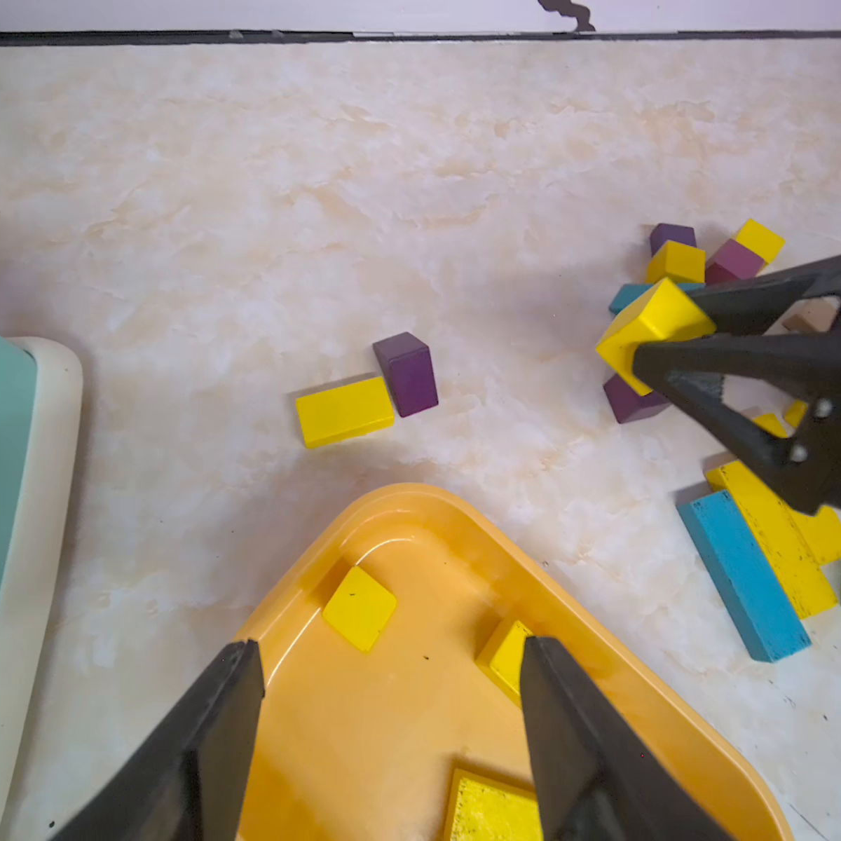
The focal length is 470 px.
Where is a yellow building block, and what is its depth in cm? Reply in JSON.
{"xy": [361, 605], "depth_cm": 24.6}
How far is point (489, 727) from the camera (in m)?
0.255
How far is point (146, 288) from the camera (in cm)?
34.7
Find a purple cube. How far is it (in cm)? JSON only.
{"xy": [403, 354], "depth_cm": 30.6}
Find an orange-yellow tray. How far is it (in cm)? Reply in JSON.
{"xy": [370, 722], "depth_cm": 25.2}
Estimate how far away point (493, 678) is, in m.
0.251
